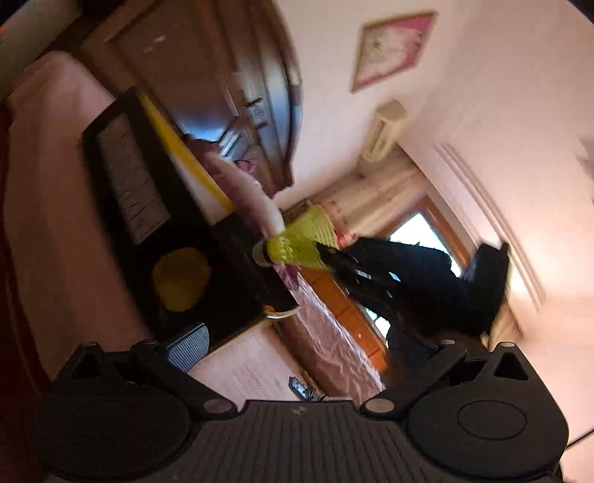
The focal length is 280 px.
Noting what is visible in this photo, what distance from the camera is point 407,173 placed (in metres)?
3.13

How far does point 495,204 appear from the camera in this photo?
2.49 metres

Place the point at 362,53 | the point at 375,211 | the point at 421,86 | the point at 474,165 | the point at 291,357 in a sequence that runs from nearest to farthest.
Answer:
the point at 291,357 < the point at 362,53 < the point at 421,86 < the point at 474,165 < the point at 375,211

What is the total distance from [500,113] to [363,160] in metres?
1.72

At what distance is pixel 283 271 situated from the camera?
0.81m

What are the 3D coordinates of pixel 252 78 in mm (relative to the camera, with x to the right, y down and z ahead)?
(-200, -764, 971)

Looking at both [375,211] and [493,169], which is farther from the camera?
[375,211]

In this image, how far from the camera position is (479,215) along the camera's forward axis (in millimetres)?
2693

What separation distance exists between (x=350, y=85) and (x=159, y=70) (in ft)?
4.50

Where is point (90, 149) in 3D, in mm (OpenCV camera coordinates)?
(-287, -151, 275)

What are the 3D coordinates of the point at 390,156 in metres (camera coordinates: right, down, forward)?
(1.159, -1.314, 3.238)

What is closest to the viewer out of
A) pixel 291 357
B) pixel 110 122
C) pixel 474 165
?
pixel 110 122

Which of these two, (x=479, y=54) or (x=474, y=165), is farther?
(x=474, y=165)

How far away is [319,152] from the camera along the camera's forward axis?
223.2 centimetres

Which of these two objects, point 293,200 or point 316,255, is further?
point 293,200

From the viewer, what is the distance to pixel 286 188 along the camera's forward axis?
7.731 feet

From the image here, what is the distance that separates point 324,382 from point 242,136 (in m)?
1.10

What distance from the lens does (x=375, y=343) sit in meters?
2.69

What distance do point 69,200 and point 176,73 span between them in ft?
2.08

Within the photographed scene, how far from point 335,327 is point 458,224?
3070 mm

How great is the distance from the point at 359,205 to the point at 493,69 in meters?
2.08

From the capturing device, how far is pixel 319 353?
2.386 feet

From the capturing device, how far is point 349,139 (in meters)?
2.36
